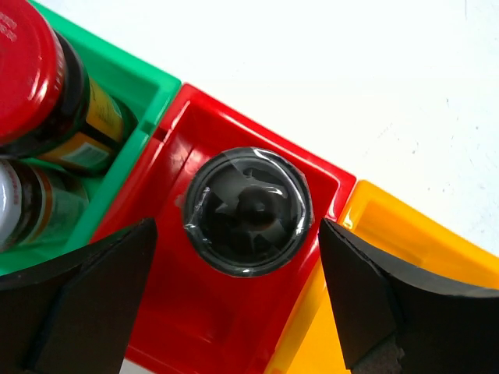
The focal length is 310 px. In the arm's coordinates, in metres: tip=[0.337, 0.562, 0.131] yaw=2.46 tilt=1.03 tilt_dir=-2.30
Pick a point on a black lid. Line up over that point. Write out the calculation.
Black lid: at (248, 214)
Where the gripper would land: (236, 225)
Error right in the image ≈ 0.004 m
Error up in the image ≈ 0.005 m
Image right, in the arm's axes = (cos(yaw), sin(yaw)) = (cos(2.46), sin(2.46)) = (-0.777, 0.630)
Image up, in the arm's axes = (-sin(yaw), cos(yaw)) = (-0.630, -0.777)
Move = error right · image right + error up · image up = 0.004 · (-0.777, 0.630) + 0.005 · (-0.630, -0.777) = (-0.006, -0.001) m
Goal = tip + move = (0.337, 0.562) + (-0.006, -0.001) = (0.331, 0.561) m
Length of the move = √((-0.006)² + (-0.001)²) = 0.006 m
Already lined up (within 0.02 m)? 0.006 < 0.02, so yes
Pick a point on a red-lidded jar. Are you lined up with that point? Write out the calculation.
Red-lidded jar: at (59, 120)
Where the gripper would land: (236, 225)
Error right in the image ≈ -0.079 m
Error up in the image ≈ 0.044 m
Image right, in the arm's axes = (cos(yaw), sin(yaw)) = (cos(2.46), sin(2.46)) = (-0.777, 0.630)
Image up, in the arm's axes = (-sin(yaw), cos(yaw)) = (-0.630, -0.777)
Move = error right · image right + error up · image up = -0.079 · (-0.777, 0.630) + 0.044 · (-0.630, -0.777) = (0.034, -0.084) m
Goal = tip + move = (0.337, 0.562) + (0.034, -0.084) = (0.371, 0.478) m
Length of the move = √(0.034² + (-0.084)²) = 0.091 m
Lined up (within 0.02 m)? 0.091 ≥ 0.02, so no
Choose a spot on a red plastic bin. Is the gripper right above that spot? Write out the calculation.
Red plastic bin: at (207, 321)
Where the gripper would land: (236, 225)
Error right in the image ≈ -0.019 m
Error up in the image ≈ -0.073 m
Image right, in the arm's axes = (cos(yaw), sin(yaw)) = (cos(2.46), sin(2.46)) = (-0.777, 0.630)
Image up, in the arm's axes = (-sin(yaw), cos(yaw)) = (-0.630, -0.777)
Move = error right · image right + error up · image up = -0.019 · (-0.777, 0.630) + (-0.073) · (-0.630, -0.777) = (0.061, 0.045) m
Goal = tip + move = (0.337, 0.562) + (0.061, 0.045) = (0.398, 0.607) m
Length of the move = √(0.061² + 0.045²) = 0.076 m
Lined up (within 0.02 m)? 0.076 ≥ 0.02, so no
